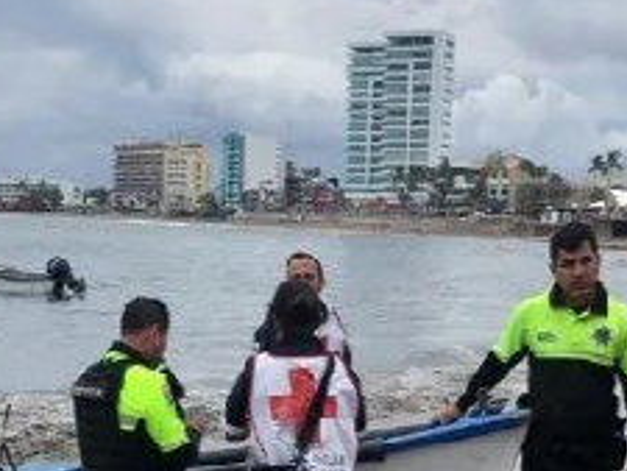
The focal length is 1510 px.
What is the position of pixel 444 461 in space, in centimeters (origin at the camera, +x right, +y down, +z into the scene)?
(60, 103, 692)

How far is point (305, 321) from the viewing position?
6140 mm

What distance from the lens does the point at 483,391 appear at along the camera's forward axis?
7.04 metres

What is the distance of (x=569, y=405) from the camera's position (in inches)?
254

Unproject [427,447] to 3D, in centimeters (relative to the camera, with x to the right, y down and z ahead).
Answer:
(52, 96, 687)

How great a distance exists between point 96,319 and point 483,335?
1063 centimetres

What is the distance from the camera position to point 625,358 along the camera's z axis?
6494 mm

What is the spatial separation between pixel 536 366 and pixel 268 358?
1.23 metres

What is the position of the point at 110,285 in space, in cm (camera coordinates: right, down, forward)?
(-823, 201, 6073)

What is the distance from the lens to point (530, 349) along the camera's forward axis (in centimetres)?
660

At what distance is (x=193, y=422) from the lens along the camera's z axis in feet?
21.6

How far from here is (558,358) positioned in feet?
21.4

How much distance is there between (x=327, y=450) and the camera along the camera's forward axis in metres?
6.08

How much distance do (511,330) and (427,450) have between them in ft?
2.23

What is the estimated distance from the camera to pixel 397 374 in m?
27.5
